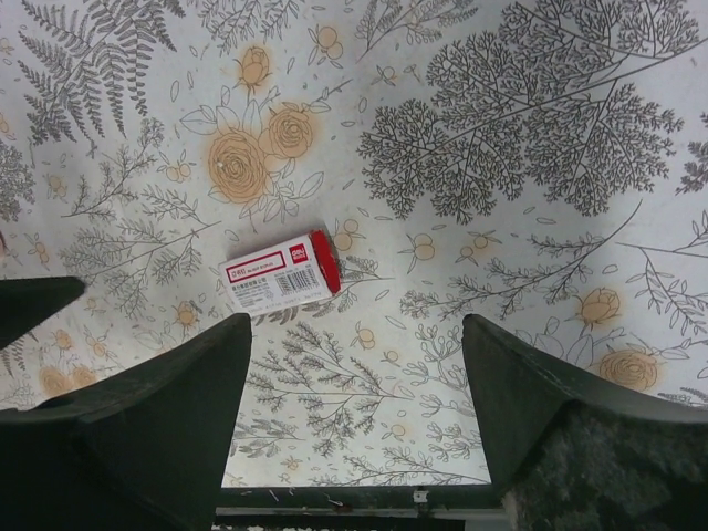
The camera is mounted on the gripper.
For the box, is its width over 7 centimetres? Write 1 for yes and 0 for no.
=> 0
What depth does the camera see the box at?
=> 24.9 centimetres
